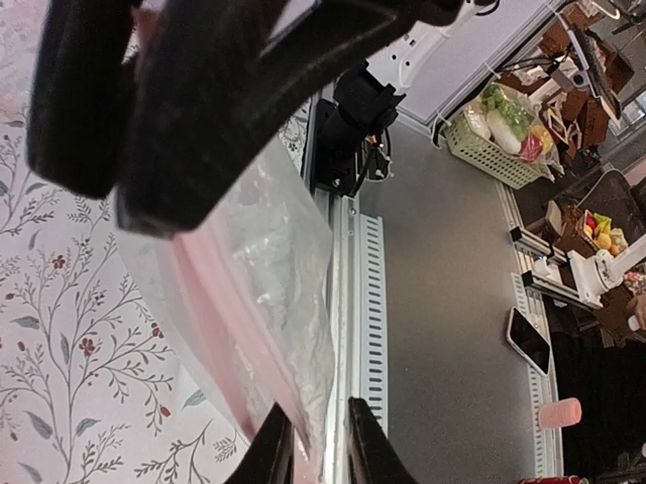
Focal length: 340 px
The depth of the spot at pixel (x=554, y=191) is 3.12 m.
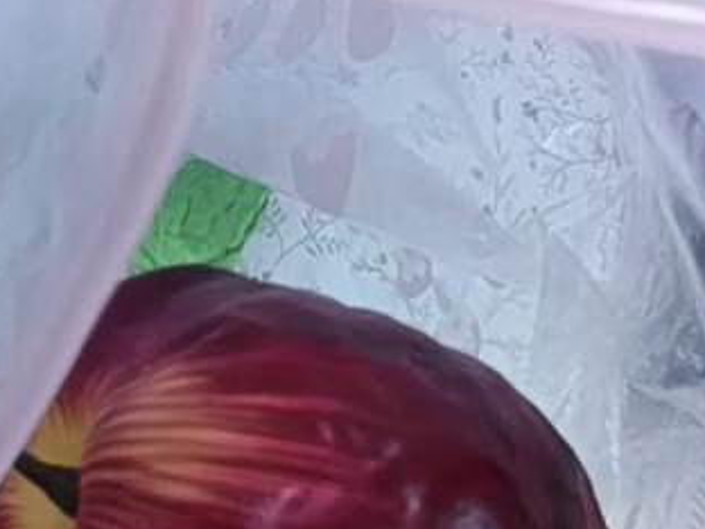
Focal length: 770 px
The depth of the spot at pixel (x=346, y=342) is 0.07 m.
